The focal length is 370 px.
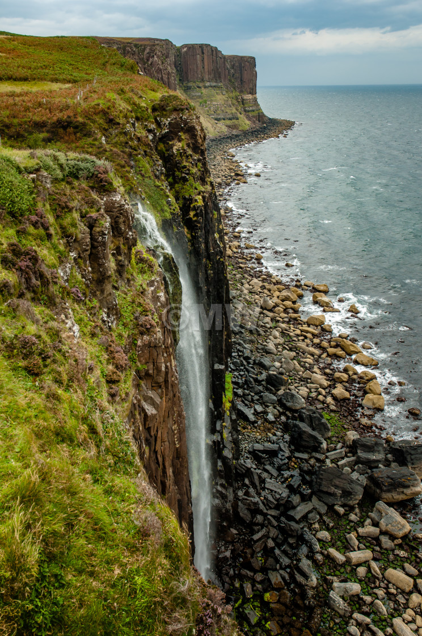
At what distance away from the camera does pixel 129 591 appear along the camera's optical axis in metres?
6.34

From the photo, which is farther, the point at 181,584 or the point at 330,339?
the point at 330,339

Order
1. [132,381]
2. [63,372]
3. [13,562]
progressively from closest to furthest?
[13,562], [63,372], [132,381]

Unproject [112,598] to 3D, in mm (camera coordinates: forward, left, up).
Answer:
(6086, 1619, -4578)

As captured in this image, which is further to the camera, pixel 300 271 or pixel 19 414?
pixel 300 271

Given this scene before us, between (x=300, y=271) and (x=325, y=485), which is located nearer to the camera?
(x=325, y=485)

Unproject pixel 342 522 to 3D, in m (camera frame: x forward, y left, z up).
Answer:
(21.64, -7.64, -11.86)

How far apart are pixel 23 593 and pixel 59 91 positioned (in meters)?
28.5

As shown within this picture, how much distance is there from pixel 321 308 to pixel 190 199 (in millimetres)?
25244

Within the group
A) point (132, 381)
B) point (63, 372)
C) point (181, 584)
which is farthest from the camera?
point (132, 381)

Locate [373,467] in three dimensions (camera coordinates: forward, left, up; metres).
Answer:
(24.81, -10.83, -9.93)

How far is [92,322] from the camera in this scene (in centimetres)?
1159

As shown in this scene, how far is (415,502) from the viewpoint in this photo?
2297 centimetres

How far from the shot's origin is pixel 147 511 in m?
7.81

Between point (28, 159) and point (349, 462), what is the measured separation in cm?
2498

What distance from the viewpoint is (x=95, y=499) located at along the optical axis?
7.14 metres

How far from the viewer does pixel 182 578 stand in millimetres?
7340

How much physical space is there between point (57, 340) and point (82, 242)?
165 inches

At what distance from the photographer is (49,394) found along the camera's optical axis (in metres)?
8.23

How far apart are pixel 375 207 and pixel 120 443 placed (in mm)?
74730

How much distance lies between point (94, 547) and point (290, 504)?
1800 centimetres

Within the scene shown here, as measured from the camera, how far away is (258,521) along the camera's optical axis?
67.2 feet

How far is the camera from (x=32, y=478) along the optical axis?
6273 mm
